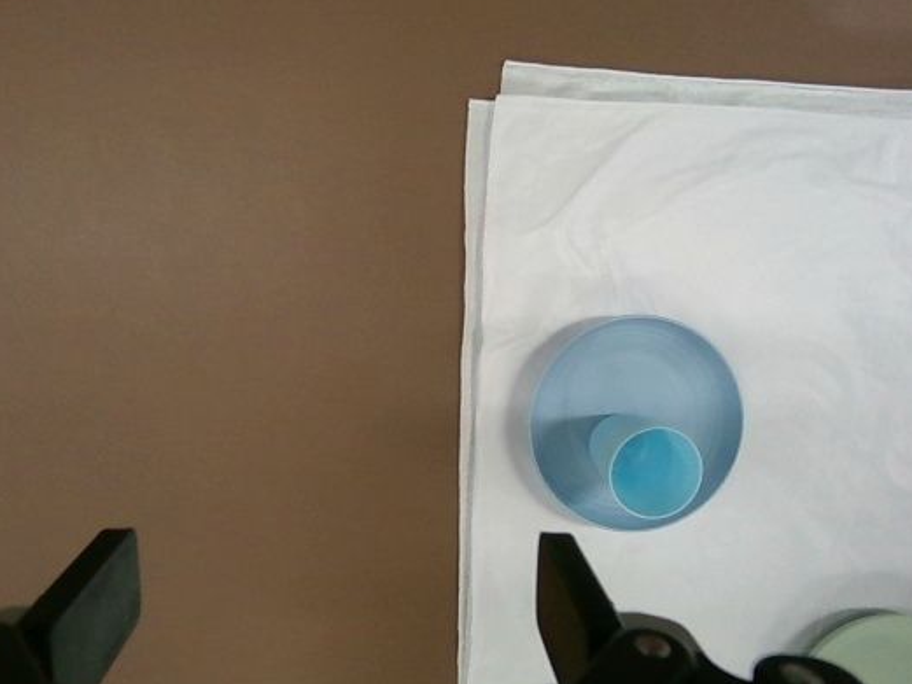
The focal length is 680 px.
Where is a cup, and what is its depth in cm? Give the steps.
Location: (648, 464)
Opposite edges: (625, 510), (658, 425)
Size in pixels = √((658 − 625)² + (510 − 425)²) = 91 px
Real size ≈ 7.7 cm
Distance from the camera = focal length × real size / size in pixels = 680 × 7.7 / 91 = 57.5 cm
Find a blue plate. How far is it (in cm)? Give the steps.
Location: (648, 368)
Opposite edges: (637, 317), (637, 529)
Size in pixels = 529 − 317 = 212 px
Real size ≈ 19.6 cm
Distance from the camera = focal length × real size / size in pixels = 680 × 19.6 / 212 = 62.9 cm
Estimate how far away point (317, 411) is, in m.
0.623
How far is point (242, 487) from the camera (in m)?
0.624
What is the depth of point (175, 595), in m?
0.627
